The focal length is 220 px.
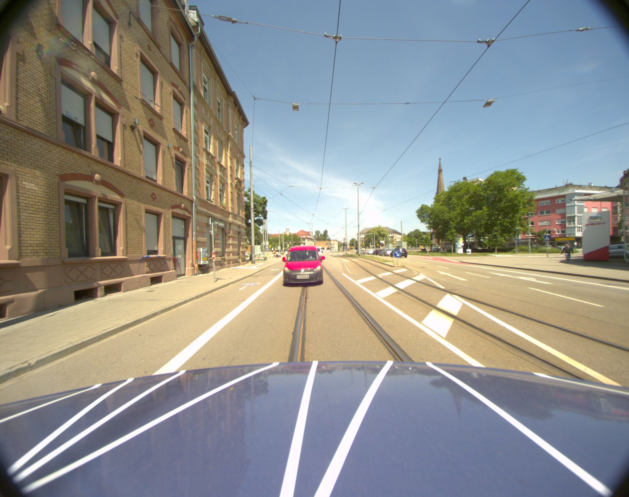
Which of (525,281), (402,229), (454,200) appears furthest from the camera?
(402,229)

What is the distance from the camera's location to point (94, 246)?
714cm

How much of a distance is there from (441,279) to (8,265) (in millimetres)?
14424

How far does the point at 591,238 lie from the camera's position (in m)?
21.0

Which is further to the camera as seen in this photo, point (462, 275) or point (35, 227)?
point (462, 275)

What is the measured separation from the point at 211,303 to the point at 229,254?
12.4m

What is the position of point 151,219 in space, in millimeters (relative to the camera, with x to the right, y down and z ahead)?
(-7423, -1436, 9965)

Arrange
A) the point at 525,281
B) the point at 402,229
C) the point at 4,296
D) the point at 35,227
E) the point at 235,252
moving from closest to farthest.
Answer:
the point at 4,296 < the point at 35,227 < the point at 525,281 < the point at 235,252 < the point at 402,229

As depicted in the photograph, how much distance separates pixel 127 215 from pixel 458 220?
6350 cm

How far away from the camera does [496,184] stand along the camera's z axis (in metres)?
48.1

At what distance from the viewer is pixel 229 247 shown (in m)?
19.2

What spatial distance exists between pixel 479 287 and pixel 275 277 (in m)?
10.4

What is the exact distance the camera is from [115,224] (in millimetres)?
8049

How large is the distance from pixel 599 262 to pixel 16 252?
32.9 metres

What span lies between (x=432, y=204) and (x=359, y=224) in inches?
1621

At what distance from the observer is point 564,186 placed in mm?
61225

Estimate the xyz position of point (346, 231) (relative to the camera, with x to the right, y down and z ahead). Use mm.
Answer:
(9149, -5927, 65818)

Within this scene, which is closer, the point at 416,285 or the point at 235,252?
the point at 416,285

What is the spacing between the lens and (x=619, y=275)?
34.9 ft

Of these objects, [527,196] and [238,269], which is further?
[527,196]

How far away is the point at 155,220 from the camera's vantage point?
33.7ft

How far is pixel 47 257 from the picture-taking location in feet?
19.3

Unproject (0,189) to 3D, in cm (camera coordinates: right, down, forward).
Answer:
(-717, -141, 503)
